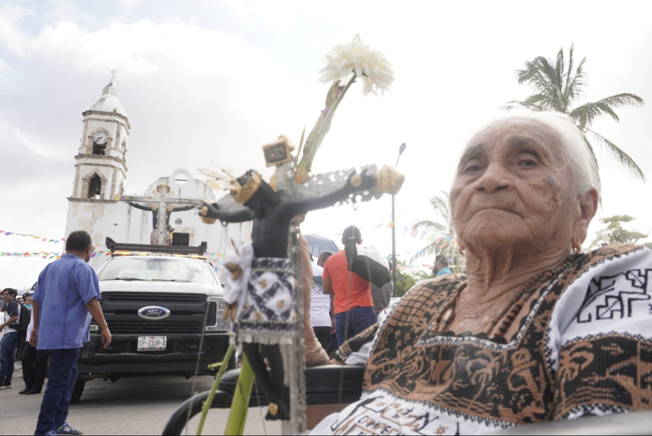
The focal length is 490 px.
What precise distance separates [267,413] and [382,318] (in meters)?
0.84

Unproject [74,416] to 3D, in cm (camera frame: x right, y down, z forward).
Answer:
(-259, 204, 509)

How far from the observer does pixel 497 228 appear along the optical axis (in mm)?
1526

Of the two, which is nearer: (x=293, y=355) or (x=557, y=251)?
(x=293, y=355)

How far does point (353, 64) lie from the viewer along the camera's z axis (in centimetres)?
128

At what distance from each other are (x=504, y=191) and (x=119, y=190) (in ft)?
129

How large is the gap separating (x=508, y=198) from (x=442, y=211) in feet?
74.1

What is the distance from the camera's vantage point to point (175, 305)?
6.04 metres

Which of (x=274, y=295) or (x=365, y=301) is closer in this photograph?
(x=274, y=295)

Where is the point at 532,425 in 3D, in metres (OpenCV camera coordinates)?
(0.39, 0.39, 0.94)

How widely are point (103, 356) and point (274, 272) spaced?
17.4ft

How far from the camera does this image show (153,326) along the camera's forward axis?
596 centimetres

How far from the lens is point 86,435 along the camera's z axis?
409 cm

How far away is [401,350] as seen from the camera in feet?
5.63

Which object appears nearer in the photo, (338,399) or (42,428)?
(338,399)

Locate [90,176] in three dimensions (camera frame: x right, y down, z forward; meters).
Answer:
(-17.66, -3.13, 37.12)

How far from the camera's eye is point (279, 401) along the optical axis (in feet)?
3.55

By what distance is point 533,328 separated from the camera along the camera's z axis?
130cm

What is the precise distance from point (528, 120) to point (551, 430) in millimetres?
1079

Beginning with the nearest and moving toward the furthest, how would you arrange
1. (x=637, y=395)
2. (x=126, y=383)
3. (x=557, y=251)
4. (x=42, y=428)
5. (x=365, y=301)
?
(x=637, y=395), (x=557, y=251), (x=42, y=428), (x=365, y=301), (x=126, y=383)

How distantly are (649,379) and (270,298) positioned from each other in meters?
0.82

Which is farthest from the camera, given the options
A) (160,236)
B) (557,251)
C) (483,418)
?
(160,236)

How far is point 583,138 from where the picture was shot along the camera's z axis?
1.79 metres
